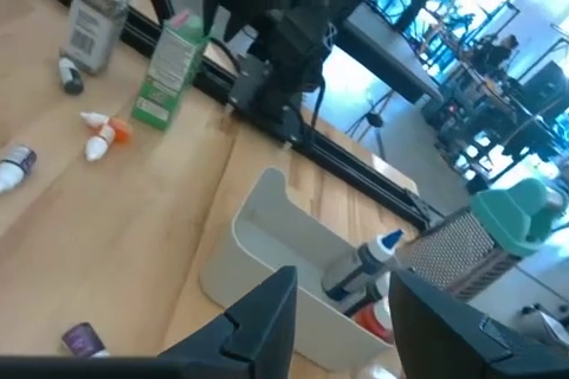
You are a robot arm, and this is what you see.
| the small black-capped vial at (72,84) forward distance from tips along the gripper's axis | 13.1 inches |
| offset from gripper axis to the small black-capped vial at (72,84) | left: 10.6 inches / up: 1.7 inches |
